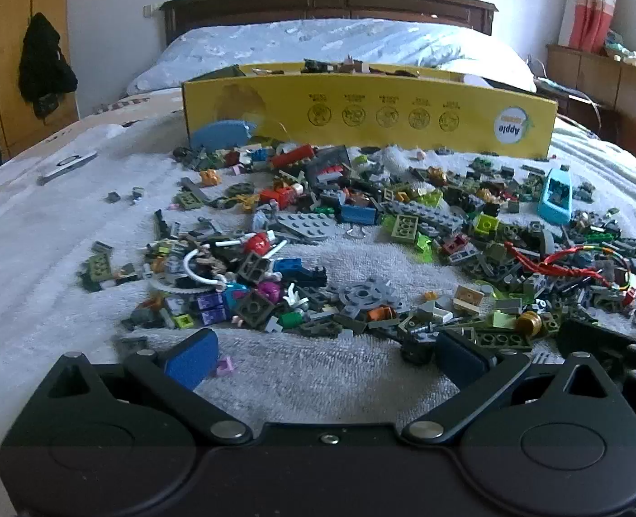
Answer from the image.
Operator: Please give distance of the point at 257,245 from the white terry towel at 308,372. [millimetres] Leave out the unit.
Robot: 91
Operator: What distance is there between the pale blue quilt at 331,41 and the grey round gear-like plate at 367,297? [millimetres] Leave out the unit.
Robot: 1556
Operator: nearer the camera? the point at 507,23 or the long yellow cardboard box at 376,114
Robot: long yellow cardboard box at 376,114
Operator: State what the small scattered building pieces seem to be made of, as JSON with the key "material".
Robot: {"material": "plastic"}
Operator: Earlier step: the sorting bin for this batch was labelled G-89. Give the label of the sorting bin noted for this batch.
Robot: G-89
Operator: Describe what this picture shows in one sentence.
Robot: A black gripper faces a bed where many small plastic building pieces are scattered on a pale cloth in front of a long yellow box.
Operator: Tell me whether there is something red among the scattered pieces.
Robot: Yes, there is.
Operator: Could you estimate how far the white terry towel at 308,372 is from the camera? [millimetres] Leave out the unit.
Robot: 145
